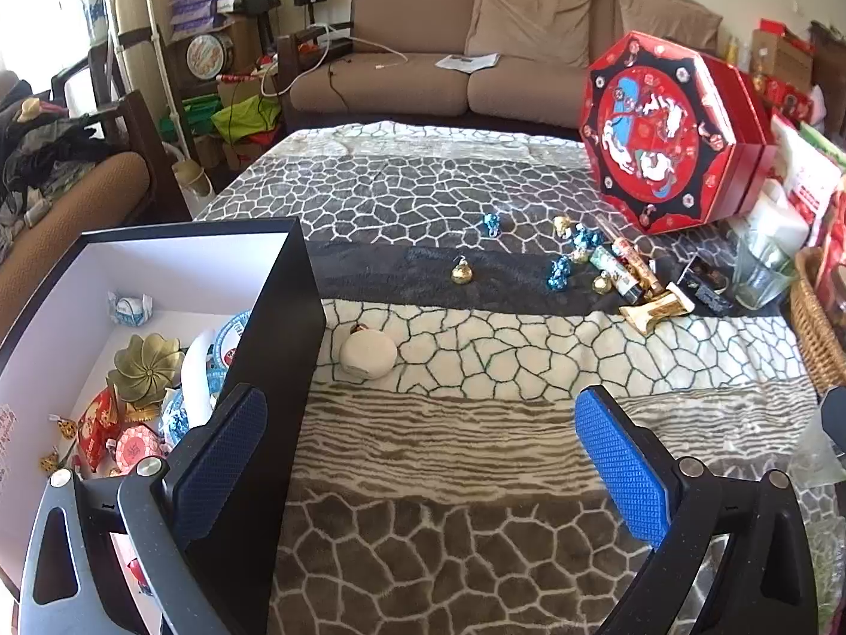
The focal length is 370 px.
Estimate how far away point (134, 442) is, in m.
0.198
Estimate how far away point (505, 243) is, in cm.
41.9
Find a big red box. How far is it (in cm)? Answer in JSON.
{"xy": [672, 136], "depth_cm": 33.3}
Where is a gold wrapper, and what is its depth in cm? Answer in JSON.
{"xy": [654, 310], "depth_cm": 31.8}
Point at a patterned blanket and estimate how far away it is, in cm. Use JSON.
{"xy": [481, 496], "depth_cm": 22.2}
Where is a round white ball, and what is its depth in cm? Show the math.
Pixel: (368, 355)
Opposite edges: (344, 372), (390, 337)
Size in pixels = sqrt((390 - 344)**2 + (372 - 337)**2) = 58 px
Real size ~ 5.0 cm
Distance from the camera = focal length * real size / size in pixels = 370 * 5.0 / 58 = 31.9 cm
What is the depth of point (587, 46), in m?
1.213
